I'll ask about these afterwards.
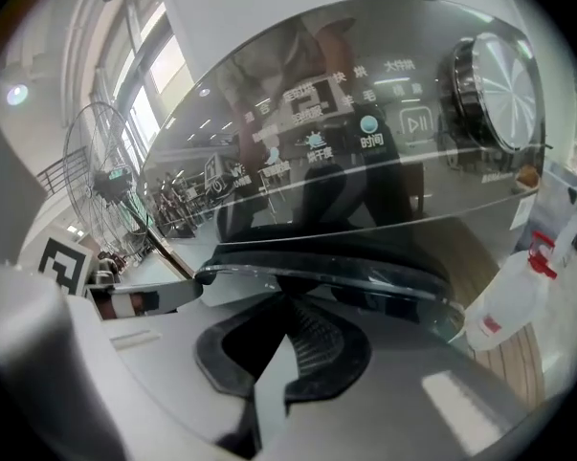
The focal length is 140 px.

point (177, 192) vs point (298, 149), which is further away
point (177, 192)
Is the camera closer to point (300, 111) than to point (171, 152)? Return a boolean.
True
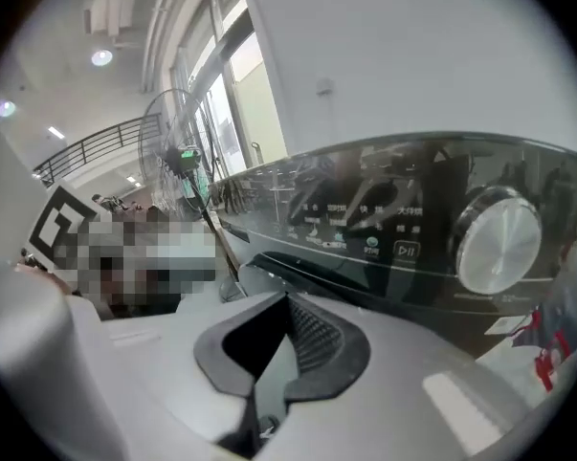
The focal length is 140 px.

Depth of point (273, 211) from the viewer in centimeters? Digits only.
16.2
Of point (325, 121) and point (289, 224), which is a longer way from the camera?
point (325, 121)
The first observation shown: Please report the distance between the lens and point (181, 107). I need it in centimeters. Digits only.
7.1
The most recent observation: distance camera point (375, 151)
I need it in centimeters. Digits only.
7.1
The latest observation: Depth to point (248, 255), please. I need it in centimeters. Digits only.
31.1
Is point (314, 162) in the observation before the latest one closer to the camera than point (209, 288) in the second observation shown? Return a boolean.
True
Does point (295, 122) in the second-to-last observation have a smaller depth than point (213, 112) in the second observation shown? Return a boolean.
True
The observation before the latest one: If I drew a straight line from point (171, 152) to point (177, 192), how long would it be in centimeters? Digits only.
4.6
